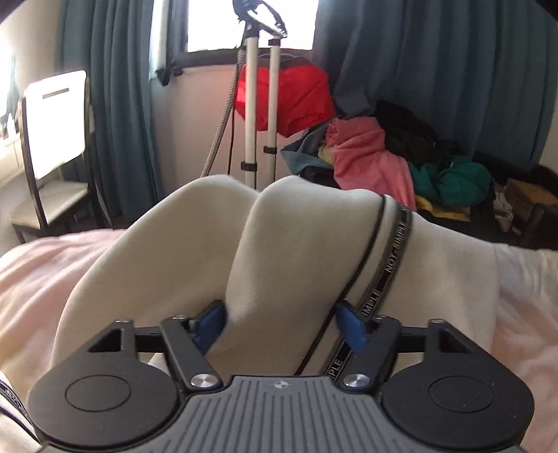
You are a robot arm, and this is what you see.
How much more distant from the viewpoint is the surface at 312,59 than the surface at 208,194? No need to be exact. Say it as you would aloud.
Seventy-four centimetres.
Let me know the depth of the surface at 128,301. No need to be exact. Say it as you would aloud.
Thirteen centimetres.
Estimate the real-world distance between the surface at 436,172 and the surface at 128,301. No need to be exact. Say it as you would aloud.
Ninety-six centimetres.
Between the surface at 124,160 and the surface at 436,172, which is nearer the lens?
The surface at 436,172.
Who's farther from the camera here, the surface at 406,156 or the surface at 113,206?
The surface at 113,206.
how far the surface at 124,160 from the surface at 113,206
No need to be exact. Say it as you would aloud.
Twenty-nine centimetres.
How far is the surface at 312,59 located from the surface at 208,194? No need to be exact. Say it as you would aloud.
One hundred six centimetres.
